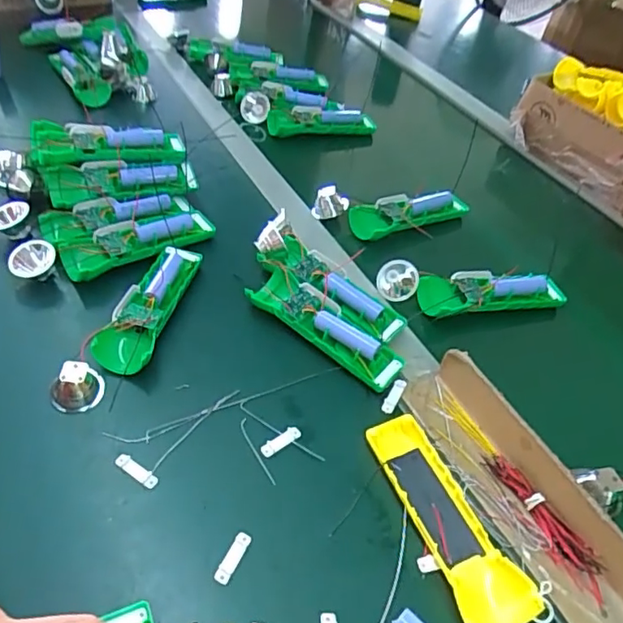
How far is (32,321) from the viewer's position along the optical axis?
0.558 meters

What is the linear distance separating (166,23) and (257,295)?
1320mm

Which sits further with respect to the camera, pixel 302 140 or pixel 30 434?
pixel 302 140

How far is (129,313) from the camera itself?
20.44 inches

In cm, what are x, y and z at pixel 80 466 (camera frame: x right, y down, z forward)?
(-18.4, 12.3, 44.0)

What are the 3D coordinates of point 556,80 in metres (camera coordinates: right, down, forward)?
(0.390, -0.371, 0.942)

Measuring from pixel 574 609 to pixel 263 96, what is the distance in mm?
775

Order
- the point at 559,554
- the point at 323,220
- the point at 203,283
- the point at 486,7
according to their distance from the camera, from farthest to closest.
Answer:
the point at 486,7, the point at 323,220, the point at 203,283, the point at 559,554

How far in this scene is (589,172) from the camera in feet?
2.854

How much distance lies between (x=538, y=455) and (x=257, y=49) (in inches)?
35.54

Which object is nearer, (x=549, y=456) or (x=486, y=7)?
(x=549, y=456)

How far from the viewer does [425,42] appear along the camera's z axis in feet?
4.403

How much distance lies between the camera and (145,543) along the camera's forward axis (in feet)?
1.326

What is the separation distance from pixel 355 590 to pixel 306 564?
0.122 ft

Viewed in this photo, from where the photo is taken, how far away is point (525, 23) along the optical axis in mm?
1768

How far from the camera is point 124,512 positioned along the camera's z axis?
419mm

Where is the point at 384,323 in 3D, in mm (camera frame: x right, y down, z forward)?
(72, 12, 573)

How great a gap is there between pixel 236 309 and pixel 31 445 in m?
0.232

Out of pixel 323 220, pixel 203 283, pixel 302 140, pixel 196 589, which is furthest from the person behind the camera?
pixel 302 140

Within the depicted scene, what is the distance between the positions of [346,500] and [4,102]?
0.796 m

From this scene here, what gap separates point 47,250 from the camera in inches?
22.27

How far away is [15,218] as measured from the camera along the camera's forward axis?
24.03 inches

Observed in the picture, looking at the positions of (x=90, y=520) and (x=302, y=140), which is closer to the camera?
(x=90, y=520)
